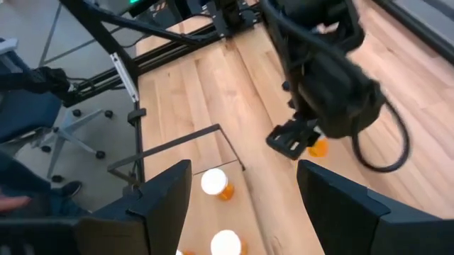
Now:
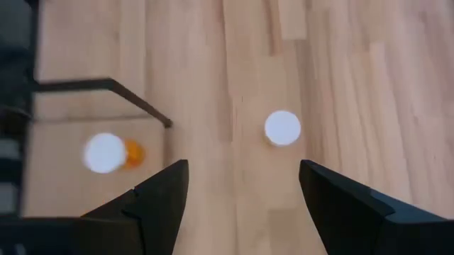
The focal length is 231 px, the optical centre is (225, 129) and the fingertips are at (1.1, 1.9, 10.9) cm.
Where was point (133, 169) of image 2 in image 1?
[228, 201]
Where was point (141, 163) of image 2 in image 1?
[233, 195]
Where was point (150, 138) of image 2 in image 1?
[235, 177]
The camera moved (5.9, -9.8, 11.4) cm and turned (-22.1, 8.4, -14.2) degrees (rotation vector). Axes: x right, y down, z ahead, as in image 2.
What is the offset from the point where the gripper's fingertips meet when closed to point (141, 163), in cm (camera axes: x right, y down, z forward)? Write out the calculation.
Match in image 1: (233, 195)
Lens distortion: small
With the camera's turn undone = (233, 195) rotated by (22.1, -8.4, 14.2) degrees = (194, 101)
Disparity in y = 101 - 163 = -62 px
Pixels from centre = 101 - 129 = -28 px
Depth = (focal length * move down - pixels from centre * move ahead) / disparity = (231 * (-9.8) - (-28) * 11.4) / (-62) = (-2263.8 - (-319.2)) / (-62) = -1944.6 / (-62) = 31.4 cm
Right of the camera = (x - centre x) * depth / focal length = (141 - 225) * 31.4 / 231 = -11.4 cm
Down from the camera = (y - centre y) * depth / focal length = (163 - 129) * 31.4 / 231 = 4.6 cm
Offset = (right, down, depth) - fingertips = (-11.4, 4.6, 31.4) - (1.1, 1.9, 10.9) = (-12.5, 2.7, 20.5) cm
Between the fingers? no
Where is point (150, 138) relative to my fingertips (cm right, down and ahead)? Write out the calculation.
Match in image 1: (235, 177)
Lens distortion: small
With the camera's turn undone = (235, 177) rotated by (22.1, -8.4, 14.2) degrees = (200, 84)
Disparity in y = 84 - 138 = -54 px
Pixels from centre = 84 - 129 = -45 px
Depth = (focal length * move down - pixels from centre * move ahead) / disparity = (231 * (-9.8) - (-45) * 11.4) / (-54) = (-2263.8 - (-513)) / (-54) = -1750.8 / (-54) = 32.4 cm
Right of the camera = (x - centre x) * depth / focal length = (150 - 225) * 32.4 / 231 = -10.5 cm
Down from the camera = (y - centre y) * depth / focal length = (138 - 129) * 32.4 / 231 = 1.3 cm
Offset = (right, down, depth) - fingertips = (-10.5, 1.3, 32.4) - (1.1, 1.9, 10.9) = (-11.6, -0.6, 21.5) cm
Between the fingers? no
